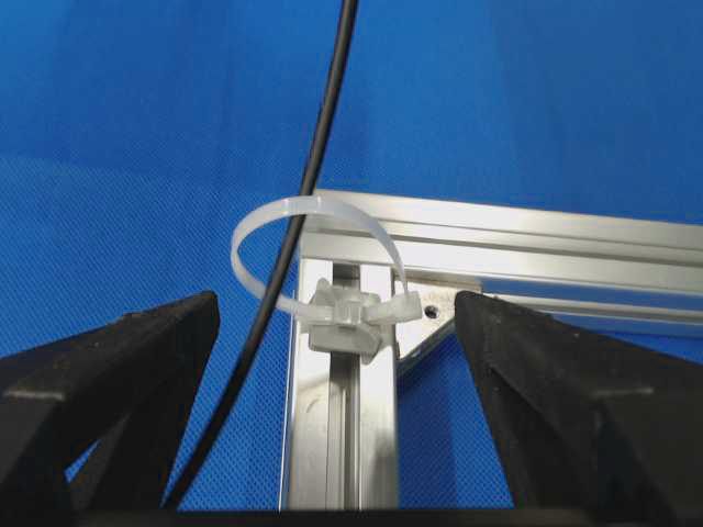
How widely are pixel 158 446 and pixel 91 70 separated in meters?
0.217

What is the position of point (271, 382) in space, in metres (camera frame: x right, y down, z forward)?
(-0.024, 0.035, 0.228)

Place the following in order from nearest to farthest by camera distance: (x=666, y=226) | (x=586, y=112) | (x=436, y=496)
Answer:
(x=436, y=496) < (x=666, y=226) < (x=586, y=112)

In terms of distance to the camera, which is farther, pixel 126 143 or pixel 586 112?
pixel 586 112

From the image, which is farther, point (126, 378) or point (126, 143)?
point (126, 143)

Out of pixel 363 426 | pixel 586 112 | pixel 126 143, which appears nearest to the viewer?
pixel 363 426

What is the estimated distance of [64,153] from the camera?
0.269 metres

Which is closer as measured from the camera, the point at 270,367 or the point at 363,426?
the point at 363,426

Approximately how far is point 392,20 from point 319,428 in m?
0.223

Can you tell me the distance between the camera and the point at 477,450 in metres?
0.223

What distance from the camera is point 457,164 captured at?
0.293m

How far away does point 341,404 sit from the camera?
0.202m

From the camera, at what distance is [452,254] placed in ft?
0.745

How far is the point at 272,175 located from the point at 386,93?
0.230ft

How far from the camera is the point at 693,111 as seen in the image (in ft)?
1.086

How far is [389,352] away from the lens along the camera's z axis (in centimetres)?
20.5

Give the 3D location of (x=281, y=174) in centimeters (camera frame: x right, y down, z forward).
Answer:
(-2.5, -3.9, 27.8)

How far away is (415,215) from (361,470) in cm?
8.6

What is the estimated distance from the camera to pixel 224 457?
0.212m

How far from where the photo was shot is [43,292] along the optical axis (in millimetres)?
235

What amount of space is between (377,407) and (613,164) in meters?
0.173

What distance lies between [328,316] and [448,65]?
176mm

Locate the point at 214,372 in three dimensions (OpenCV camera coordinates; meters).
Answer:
(-0.042, 0.032, 0.227)
